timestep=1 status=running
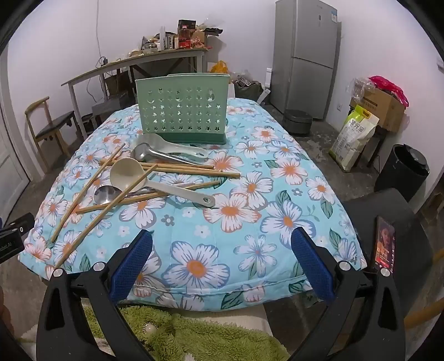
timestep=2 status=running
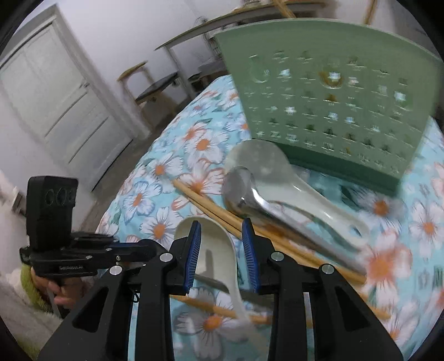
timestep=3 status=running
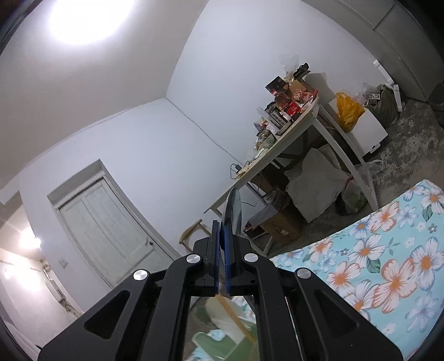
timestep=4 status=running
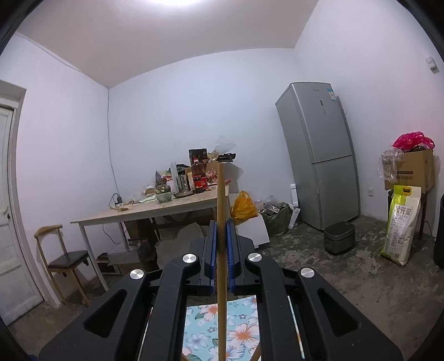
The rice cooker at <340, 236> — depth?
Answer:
105.9 centimetres
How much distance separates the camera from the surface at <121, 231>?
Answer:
150.0 centimetres
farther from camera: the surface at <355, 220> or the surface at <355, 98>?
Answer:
the surface at <355, 220>
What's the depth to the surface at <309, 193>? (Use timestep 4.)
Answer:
173.9 centimetres
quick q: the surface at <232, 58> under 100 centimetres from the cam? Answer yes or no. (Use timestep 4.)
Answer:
no
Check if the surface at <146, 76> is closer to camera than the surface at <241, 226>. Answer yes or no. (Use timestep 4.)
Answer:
no
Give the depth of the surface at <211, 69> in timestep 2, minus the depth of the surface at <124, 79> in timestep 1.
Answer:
-43.9 centimetres
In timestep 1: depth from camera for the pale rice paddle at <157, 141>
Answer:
32.2 centimetres
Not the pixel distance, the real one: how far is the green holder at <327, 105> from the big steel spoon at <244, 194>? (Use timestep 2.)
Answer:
10.3 centimetres
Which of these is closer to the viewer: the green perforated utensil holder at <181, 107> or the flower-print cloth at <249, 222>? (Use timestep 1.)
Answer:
the flower-print cloth
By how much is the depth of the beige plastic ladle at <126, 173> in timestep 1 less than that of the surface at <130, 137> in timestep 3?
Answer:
186.7 centimetres
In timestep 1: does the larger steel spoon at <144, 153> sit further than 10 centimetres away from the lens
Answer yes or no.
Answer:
yes
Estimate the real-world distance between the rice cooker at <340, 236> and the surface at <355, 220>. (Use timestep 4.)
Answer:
79.2 centimetres
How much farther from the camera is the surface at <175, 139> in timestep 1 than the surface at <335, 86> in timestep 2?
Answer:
26.1 centimetres
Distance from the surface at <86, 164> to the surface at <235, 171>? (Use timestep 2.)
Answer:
188.5 centimetres
